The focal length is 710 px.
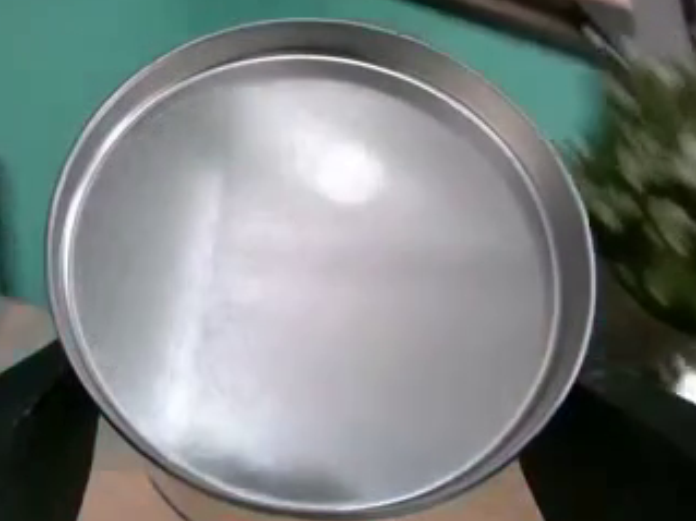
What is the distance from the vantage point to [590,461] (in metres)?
0.09

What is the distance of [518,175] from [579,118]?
551 millimetres

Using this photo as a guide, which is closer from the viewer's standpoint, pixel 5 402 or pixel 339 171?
pixel 5 402

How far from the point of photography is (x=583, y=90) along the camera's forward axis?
636 mm

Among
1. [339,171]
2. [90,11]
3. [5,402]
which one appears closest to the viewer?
[5,402]

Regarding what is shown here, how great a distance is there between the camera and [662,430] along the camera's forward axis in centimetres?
7.8

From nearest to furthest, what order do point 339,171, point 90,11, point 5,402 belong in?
point 5,402 < point 339,171 < point 90,11

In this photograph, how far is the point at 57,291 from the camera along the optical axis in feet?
0.28

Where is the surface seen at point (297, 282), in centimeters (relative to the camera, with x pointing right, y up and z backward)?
(-0.7, -0.3, -9.3)

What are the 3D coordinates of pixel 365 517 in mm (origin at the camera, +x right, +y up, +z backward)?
(2, -30, -84)

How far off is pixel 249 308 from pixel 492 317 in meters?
0.03

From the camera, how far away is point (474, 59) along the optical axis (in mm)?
602

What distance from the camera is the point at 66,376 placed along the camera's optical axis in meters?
0.09

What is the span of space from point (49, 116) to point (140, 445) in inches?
16.41

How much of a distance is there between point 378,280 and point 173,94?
0.04 m

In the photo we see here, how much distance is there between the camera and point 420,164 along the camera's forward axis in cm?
10.3

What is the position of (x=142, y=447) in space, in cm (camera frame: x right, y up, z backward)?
(-2.3, -2.1, -7.9)

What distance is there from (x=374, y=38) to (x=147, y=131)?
36 millimetres

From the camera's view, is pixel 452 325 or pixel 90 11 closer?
pixel 452 325

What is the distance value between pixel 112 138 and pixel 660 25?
220.9 cm

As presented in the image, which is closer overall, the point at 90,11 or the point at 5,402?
the point at 5,402

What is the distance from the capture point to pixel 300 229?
0.315ft

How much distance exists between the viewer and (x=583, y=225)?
0.10 m
